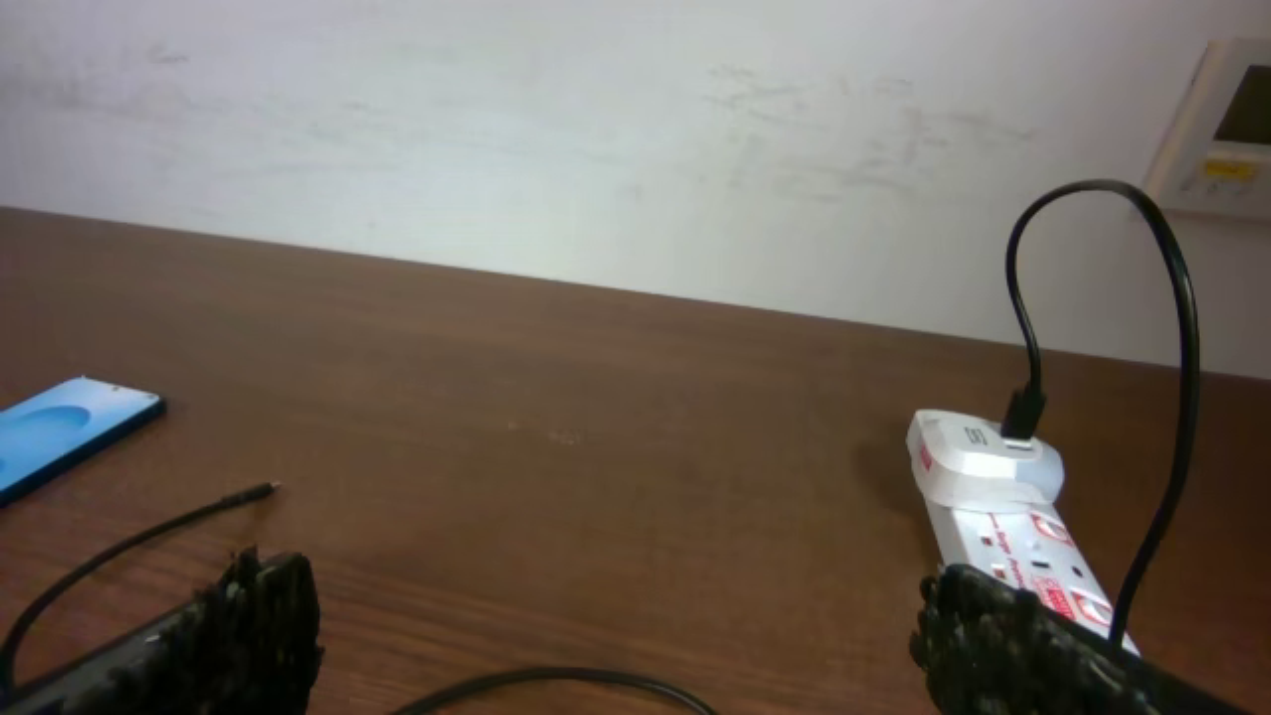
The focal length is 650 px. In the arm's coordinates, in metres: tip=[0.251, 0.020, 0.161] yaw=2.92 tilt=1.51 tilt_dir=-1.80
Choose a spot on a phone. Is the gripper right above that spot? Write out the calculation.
Phone: pixel (76, 418)
Spot straight below the gripper: below the picture
Error right in the picture ≈ -0.323 m
Error up in the picture ≈ 0.251 m
Picture right, in the arm's axes = (cos(yaw), sin(yaw)) = (cos(2.92), sin(2.92)) = (-0.976, 0.220)
Picture up, in the arm's axes = (-sin(yaw), cos(yaw)) = (-0.220, -0.976)
Move = error right × picture right + error up × picture up = -0.323 × (-0.976, 0.220) + 0.251 × (-0.220, -0.976) = (0.260, -0.316) m
New position = tip + move = (0.251, 0.020) + (0.260, -0.316) = (0.511, -0.296) m
Length of the move = √(0.260² + (-0.316)²) = 0.409 m
Lined up (within 0.02 m)? 0.409 ≥ 0.02, so no
